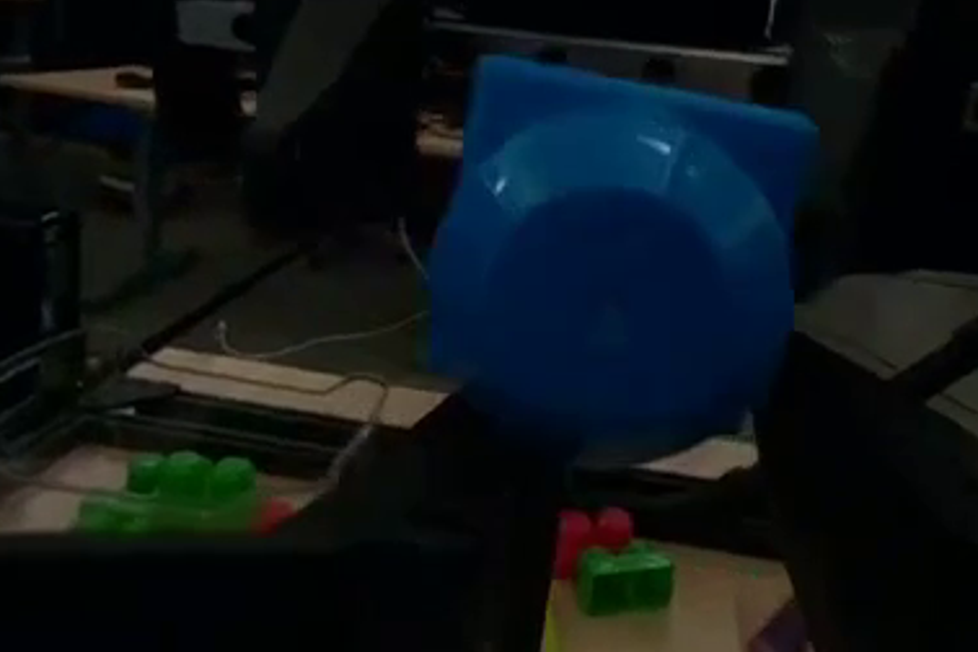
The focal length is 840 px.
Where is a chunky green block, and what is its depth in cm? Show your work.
Location: (624, 580)
Edges: (575, 583), (673, 573)
Size in pixels = sqrt((673 - 575)^2 + (583 - 573)^2) = 99 px
True size ≈ 6.8 cm
Distance from the camera = focal length * true size / size in pixels = 840 * 6.8 / 99 = 57.7 cm
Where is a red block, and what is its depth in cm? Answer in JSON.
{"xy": [614, 531], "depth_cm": 60.2}
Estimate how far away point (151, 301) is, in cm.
282.1
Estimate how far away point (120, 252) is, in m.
3.186
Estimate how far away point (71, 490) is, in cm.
60.2
